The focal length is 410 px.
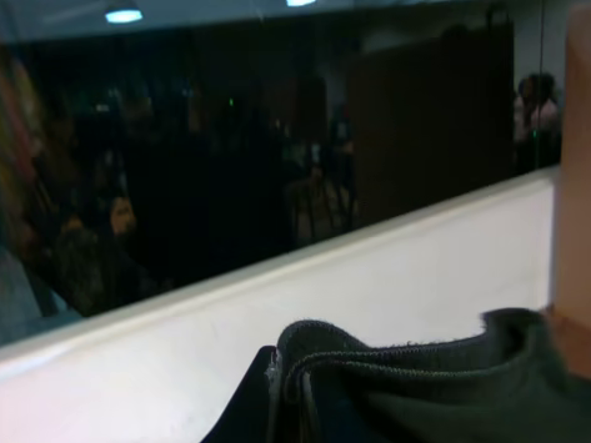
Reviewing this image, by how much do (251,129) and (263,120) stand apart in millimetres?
27

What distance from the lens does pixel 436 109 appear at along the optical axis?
2.916 ft

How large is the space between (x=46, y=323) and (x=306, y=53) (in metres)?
0.654

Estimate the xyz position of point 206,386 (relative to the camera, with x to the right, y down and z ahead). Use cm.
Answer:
(-16.4, 30.5, 74.7)

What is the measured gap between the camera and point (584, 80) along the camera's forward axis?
0.877 meters

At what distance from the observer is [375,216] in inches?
34.93

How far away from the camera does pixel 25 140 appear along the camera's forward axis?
23.74 inches

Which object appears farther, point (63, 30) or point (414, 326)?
point (414, 326)

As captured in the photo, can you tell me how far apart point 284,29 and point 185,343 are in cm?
58.4

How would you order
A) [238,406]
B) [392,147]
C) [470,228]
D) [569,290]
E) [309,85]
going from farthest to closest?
[569,290] → [470,228] → [392,147] → [309,85] → [238,406]

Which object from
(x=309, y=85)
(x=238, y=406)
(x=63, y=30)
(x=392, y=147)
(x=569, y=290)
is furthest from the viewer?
(x=569, y=290)

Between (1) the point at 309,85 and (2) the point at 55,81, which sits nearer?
(2) the point at 55,81

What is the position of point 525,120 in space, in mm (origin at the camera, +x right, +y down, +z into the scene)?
(562, -248, 992)

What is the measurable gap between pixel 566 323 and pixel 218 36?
1079 mm

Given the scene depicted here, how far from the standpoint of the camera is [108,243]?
679 mm

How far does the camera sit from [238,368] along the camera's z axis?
30.15 inches

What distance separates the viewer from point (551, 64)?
38.57 inches

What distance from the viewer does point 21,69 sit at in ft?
1.913

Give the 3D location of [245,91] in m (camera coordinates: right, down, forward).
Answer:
(-0.089, -0.231, 0.720)

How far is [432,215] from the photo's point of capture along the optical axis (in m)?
0.893

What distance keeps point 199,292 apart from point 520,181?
2.598 feet

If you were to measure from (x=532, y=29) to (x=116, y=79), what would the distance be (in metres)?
0.916

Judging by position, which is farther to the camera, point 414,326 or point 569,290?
point 569,290
